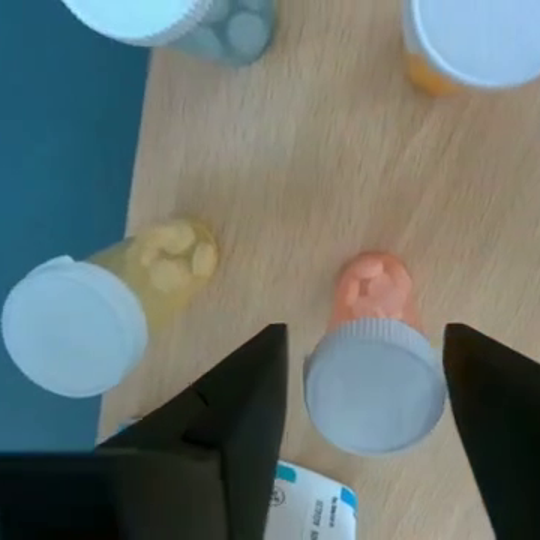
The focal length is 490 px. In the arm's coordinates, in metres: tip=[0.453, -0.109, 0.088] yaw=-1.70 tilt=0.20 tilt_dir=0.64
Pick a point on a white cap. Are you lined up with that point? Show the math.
White cap: at (72, 314)
Where the gripper would land: (378, 351)
Gap right in the picture ≈ -0.057 m
Gap up in the picture ≈ 0.013 m
Picture right, in the arm's axes = (cos(yaw), sin(yaw)) = (cos(-1.70), sin(-1.70)) = (-0.129, -0.992)
Picture up, in the arm's axes = (-sin(yaw), cos(yaw)) = (0.992, -0.129)
Move = gap right × picture right + gap up × picture up = -0.057 × (-0.129, -0.992) + 0.013 × (0.992, -0.129) = (0.020, 0.055) m
Target = tip + move = (0.453, -0.109) + (0.020, 0.055) = (0.473, -0.054) m
Distance to move = √(0.020² + 0.055²) = 0.059 m
Lined up (within 0.02 m)? 0.059 ≥ 0.02, so no
